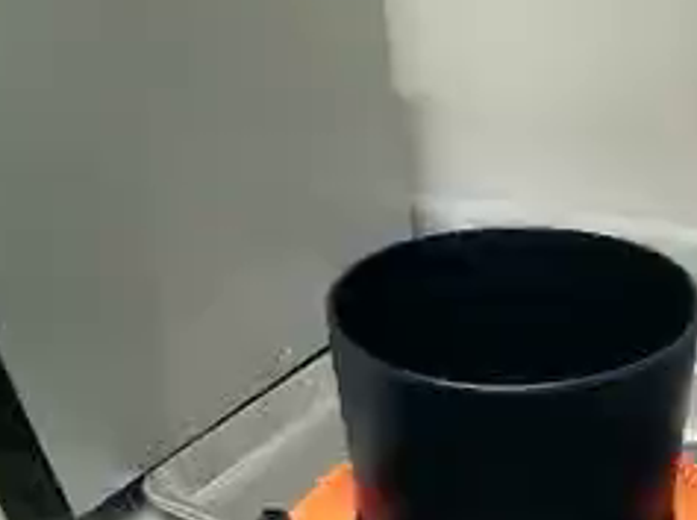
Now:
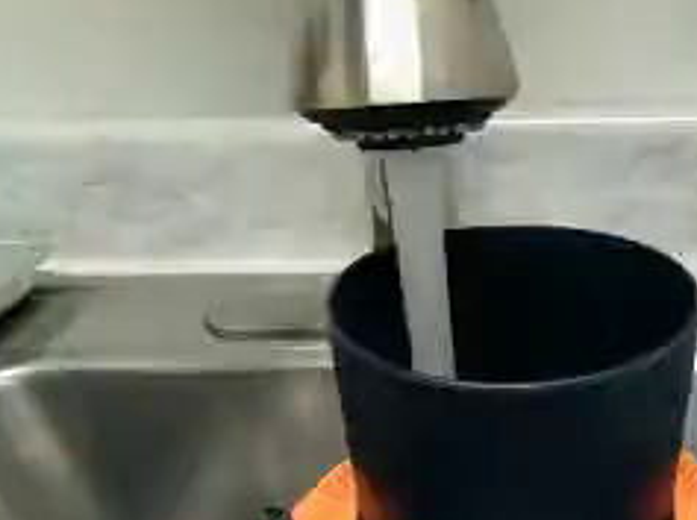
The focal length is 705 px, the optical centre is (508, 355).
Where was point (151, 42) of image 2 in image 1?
out of view
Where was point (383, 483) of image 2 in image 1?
on the gripper
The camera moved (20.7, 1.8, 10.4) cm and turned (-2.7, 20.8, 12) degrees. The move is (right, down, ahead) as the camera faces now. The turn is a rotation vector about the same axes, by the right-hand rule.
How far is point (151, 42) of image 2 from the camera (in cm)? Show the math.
In image 1: out of view, so can't triangulate
Depth by eye ≈ 44.8 cm
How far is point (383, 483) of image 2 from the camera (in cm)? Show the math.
In image 1: it moves with the camera, so can't triangulate
Depth by eye ≈ 13.2 cm
